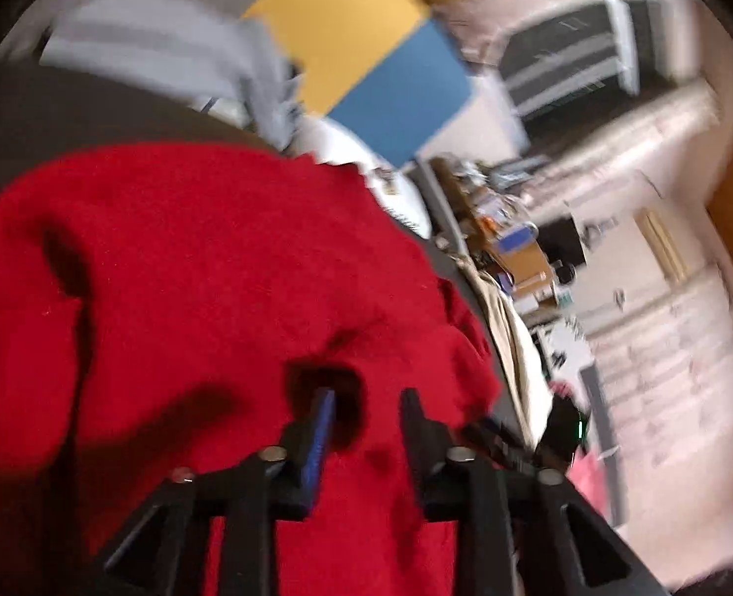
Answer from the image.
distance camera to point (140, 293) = 124 mm.
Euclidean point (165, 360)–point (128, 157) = 140 mm.
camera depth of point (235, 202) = 200 mm.
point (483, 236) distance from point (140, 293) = 1267 mm.
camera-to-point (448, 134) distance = 1264 mm.
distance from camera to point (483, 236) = 1203 mm.
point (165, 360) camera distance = 124 mm.
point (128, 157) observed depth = 140 mm.
